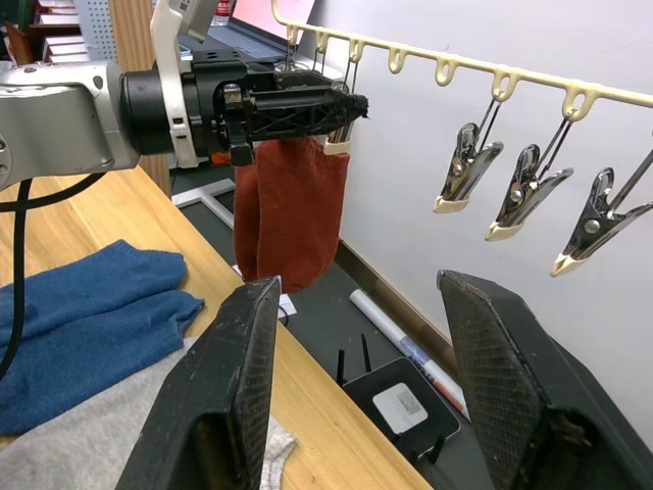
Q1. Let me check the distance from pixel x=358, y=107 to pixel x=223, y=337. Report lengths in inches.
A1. 8.4 inches

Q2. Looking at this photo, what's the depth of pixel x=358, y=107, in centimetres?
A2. 25.4 centimetres

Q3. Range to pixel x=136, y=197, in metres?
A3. 0.504 metres

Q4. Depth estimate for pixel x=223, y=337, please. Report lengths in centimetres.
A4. 7.2 centimetres

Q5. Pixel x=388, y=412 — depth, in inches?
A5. 38.0 inches

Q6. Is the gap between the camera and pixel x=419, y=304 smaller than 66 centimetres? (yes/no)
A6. no

